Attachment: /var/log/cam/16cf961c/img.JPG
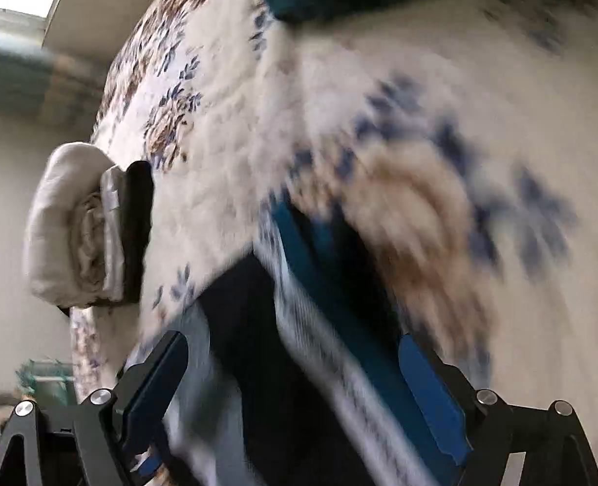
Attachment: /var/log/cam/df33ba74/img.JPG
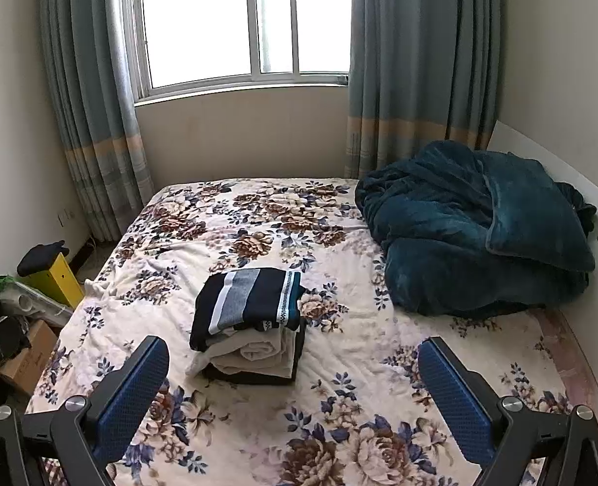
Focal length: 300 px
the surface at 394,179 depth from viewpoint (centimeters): 116.3
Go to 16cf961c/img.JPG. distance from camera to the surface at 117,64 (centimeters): 103.7
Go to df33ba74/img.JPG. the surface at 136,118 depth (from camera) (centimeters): 153.4
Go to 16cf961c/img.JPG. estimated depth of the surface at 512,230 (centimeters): 13.4
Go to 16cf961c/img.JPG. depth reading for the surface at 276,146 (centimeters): 26.0
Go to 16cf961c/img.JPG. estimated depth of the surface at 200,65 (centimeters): 38.7
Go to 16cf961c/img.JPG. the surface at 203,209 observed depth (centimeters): 32.5
